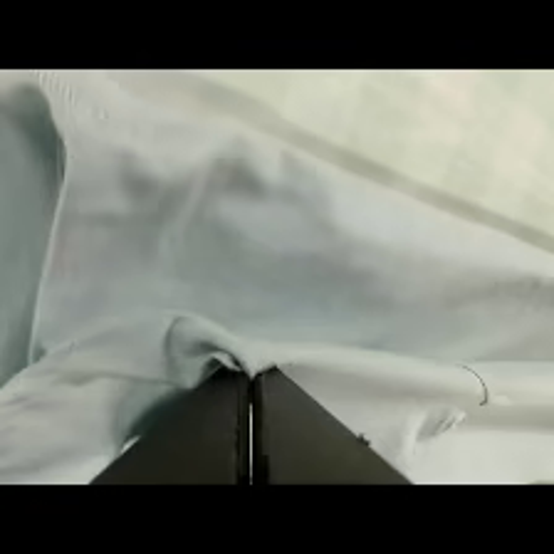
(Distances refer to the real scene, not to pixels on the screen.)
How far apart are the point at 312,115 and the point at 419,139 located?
7.2 cm

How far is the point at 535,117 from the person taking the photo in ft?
1.17

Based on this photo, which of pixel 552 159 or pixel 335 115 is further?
pixel 552 159

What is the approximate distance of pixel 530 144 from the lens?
1.178 ft

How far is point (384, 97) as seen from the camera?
0.28 meters

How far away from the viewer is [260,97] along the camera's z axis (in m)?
0.24

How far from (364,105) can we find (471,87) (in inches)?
3.13

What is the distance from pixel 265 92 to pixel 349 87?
0.152ft

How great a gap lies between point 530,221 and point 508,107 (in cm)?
7.7

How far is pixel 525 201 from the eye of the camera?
36.8 cm

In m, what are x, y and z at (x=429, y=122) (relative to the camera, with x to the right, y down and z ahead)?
(0.087, -0.084, 0.302)

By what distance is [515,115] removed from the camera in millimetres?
344

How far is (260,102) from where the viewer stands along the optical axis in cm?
24.2

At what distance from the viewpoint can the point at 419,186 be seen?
1.012 feet

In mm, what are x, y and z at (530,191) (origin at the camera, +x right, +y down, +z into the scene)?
(169, -59, 368)

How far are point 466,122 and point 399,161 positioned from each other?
2.10 inches

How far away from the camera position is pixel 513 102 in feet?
1.11

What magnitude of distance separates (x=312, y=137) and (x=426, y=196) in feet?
0.28

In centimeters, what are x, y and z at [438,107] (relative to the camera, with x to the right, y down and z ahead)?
(9.2, -9.2, 30.3)
